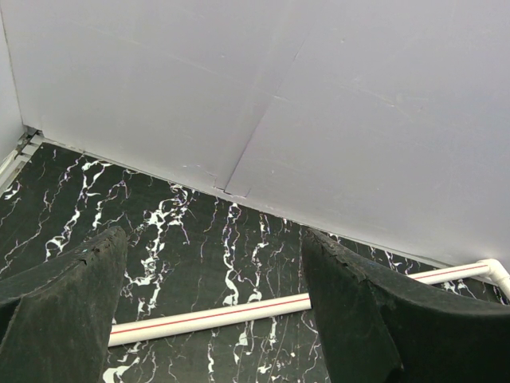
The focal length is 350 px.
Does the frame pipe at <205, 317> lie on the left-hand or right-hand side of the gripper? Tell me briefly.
The frame pipe at <205, 317>? left.
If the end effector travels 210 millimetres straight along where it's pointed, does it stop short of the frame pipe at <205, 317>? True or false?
false
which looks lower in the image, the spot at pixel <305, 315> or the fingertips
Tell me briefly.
In the image, the spot at pixel <305, 315> appears lower than the fingertips.
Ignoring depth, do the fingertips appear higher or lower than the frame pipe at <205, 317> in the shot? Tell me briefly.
In the shot, the fingertips appear higher than the frame pipe at <205, 317>.
